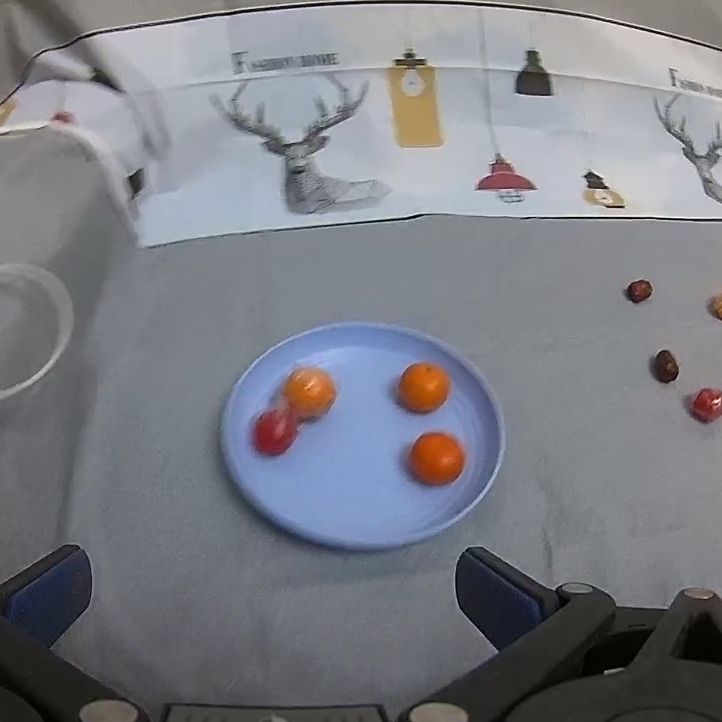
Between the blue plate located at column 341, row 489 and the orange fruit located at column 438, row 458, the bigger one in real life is the blue plate.
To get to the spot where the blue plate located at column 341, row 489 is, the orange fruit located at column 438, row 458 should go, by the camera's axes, 6.5 centimetres left, 2.2 centimetres down and 1.6 centimetres forward.
